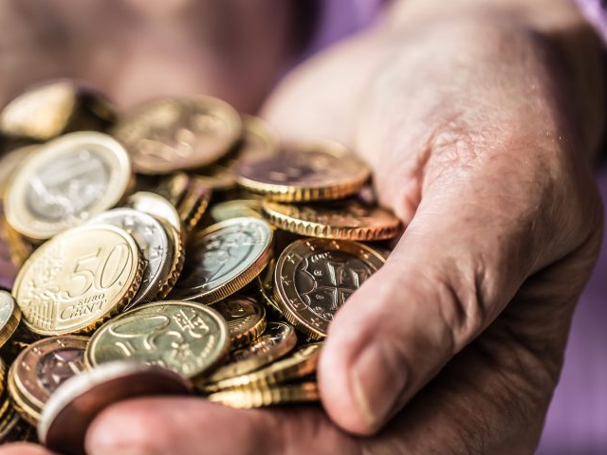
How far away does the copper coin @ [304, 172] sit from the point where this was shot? 0.24 meters
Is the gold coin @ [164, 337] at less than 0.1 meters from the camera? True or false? false
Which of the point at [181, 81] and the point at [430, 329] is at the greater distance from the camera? the point at [181, 81]
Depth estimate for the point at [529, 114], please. 0.20 meters
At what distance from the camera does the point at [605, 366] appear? 0.29 meters
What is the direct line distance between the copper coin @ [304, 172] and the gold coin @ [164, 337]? 0.06 meters
